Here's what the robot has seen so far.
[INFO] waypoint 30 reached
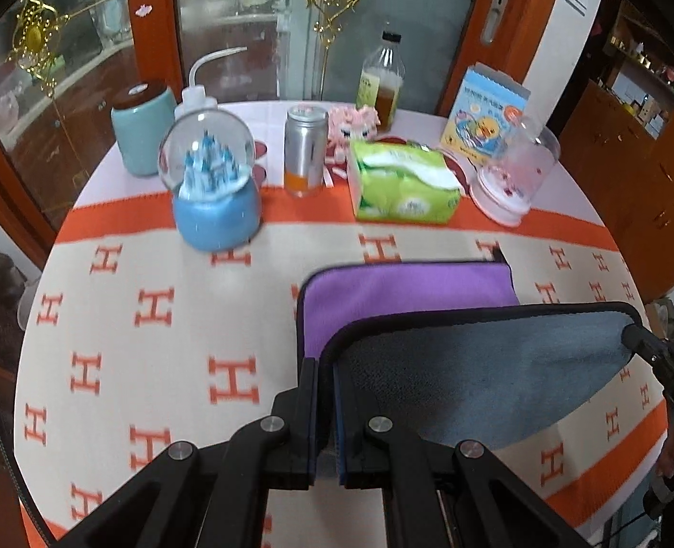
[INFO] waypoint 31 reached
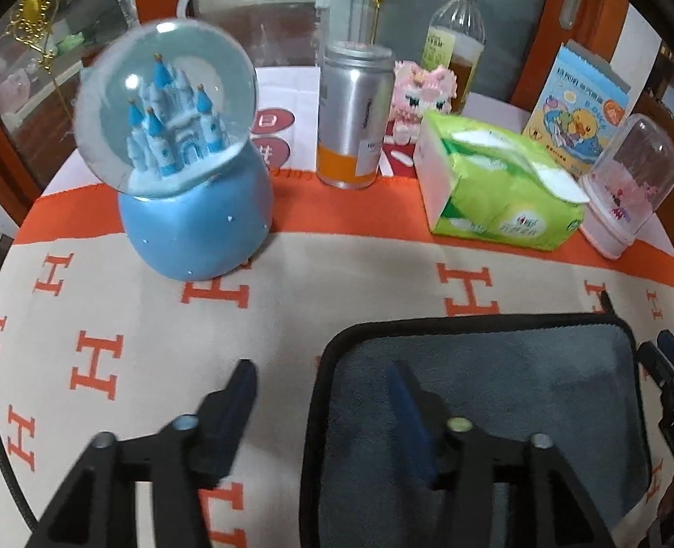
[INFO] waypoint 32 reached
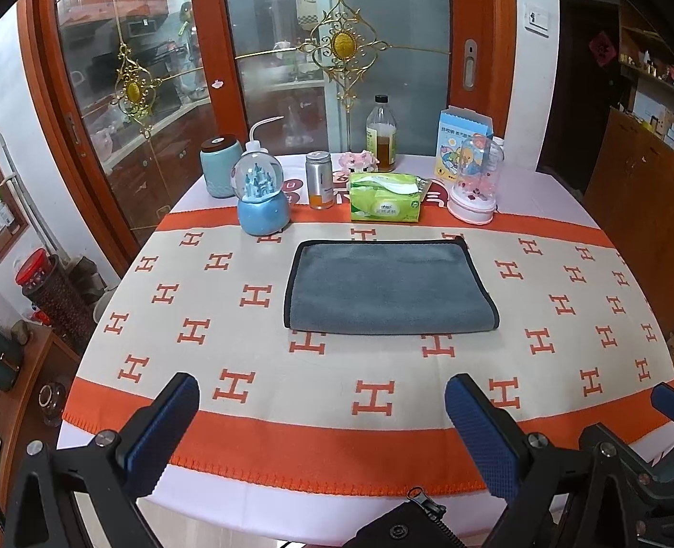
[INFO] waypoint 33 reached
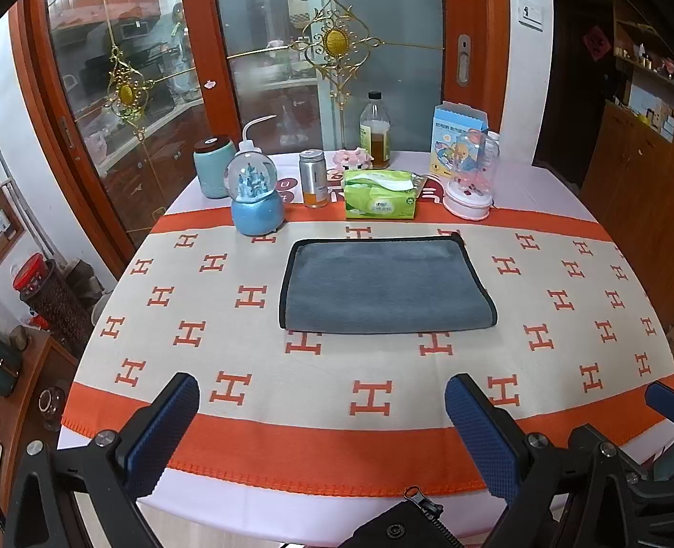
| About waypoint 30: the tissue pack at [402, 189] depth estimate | 13 inches |
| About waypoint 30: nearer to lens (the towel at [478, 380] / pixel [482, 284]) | the towel at [478, 380] |
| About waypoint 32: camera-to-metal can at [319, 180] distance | 22 inches |
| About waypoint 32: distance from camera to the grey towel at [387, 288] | 17 inches |
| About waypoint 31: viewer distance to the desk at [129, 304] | 6 inches |
